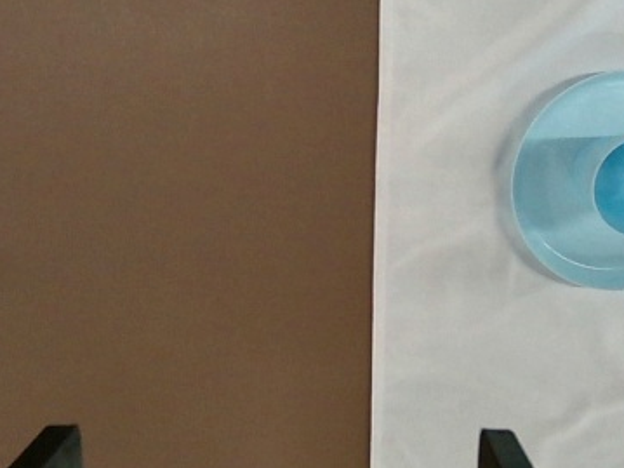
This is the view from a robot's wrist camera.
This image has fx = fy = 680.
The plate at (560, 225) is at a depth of 0.568m.
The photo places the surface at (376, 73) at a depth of 0.554m.
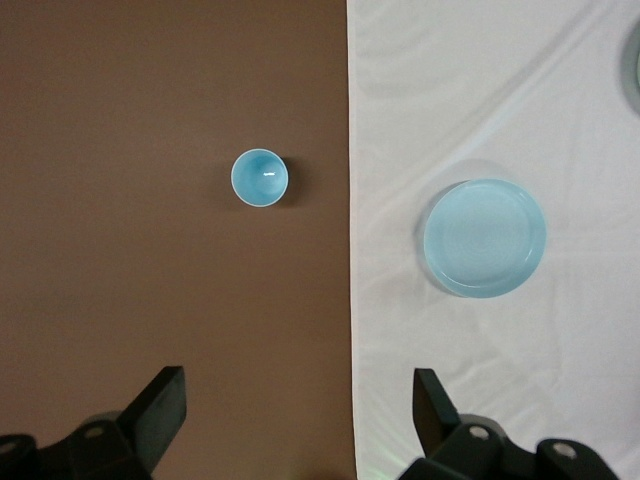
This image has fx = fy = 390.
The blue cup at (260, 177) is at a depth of 0.589m.
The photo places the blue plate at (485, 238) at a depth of 0.593m.
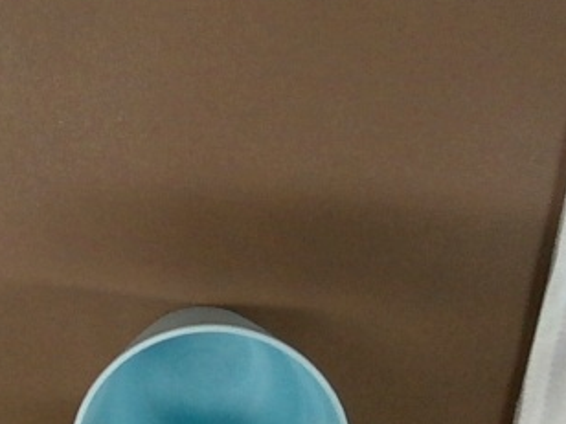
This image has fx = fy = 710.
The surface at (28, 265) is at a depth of 0.254m.
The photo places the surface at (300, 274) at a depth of 0.270m.
